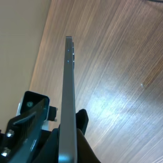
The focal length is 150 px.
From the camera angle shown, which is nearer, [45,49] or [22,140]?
[22,140]

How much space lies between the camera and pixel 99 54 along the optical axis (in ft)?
1.343

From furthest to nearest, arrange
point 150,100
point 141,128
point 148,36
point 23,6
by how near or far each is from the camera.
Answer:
point 23,6, point 141,128, point 150,100, point 148,36

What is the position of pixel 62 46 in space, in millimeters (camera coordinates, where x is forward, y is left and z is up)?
(487, 64, 119)

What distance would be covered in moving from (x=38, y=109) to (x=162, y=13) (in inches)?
12.27

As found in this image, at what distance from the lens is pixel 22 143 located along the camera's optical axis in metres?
0.126

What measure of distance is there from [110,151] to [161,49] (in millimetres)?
316

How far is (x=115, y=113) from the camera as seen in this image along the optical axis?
0.415 meters

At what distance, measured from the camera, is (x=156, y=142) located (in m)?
0.364

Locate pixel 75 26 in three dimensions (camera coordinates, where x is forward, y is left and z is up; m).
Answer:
(0.439, 0.019, 0.166)

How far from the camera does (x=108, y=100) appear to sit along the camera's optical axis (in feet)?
1.379

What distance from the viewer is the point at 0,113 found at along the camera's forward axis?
632 mm

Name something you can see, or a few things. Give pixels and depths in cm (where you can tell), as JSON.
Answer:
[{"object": "wooden counter", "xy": [127, 104], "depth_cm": 38.8}, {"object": "flat cyan-screened smartphone", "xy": [68, 81]}]

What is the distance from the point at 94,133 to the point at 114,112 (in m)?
0.113

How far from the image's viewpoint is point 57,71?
52.6 centimetres

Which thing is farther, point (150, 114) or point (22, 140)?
point (150, 114)

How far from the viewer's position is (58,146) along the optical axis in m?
0.072

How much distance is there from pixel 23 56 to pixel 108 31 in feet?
1.080
